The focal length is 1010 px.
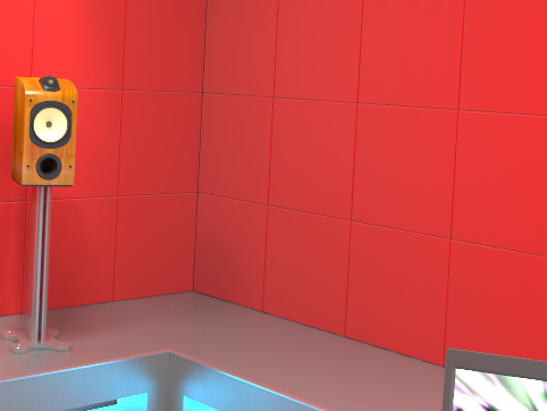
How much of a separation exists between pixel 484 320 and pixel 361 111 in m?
0.98

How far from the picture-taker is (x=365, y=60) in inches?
167

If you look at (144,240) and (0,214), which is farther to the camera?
(144,240)

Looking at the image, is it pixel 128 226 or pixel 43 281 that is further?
pixel 128 226

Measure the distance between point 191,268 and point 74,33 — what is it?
1366 millimetres

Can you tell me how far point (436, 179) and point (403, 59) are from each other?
505 mm

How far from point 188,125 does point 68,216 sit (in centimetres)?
81

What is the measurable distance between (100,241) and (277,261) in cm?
82

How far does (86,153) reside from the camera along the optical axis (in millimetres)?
4544

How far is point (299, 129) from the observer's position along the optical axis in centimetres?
454

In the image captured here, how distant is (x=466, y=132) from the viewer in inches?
155

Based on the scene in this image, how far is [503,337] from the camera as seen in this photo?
3880 mm

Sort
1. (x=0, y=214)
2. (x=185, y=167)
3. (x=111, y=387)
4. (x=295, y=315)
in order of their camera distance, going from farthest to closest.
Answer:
(x=185, y=167)
(x=295, y=315)
(x=0, y=214)
(x=111, y=387)

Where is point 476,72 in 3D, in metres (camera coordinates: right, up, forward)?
(0.76, 0.51, 3.89)

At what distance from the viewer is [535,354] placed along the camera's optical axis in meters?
3.79

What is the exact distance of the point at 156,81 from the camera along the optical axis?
477 cm

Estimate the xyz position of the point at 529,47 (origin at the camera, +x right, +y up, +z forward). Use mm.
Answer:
(920, 576, 3722)

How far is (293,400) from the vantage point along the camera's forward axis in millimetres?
3534

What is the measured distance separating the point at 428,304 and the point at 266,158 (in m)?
1.06

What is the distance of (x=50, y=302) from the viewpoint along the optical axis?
451cm

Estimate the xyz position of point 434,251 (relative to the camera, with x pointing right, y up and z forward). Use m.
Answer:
(0.62, -0.18, 4.07)

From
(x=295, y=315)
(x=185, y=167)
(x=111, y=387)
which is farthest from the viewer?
(x=185, y=167)

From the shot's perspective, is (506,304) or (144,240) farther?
(144,240)
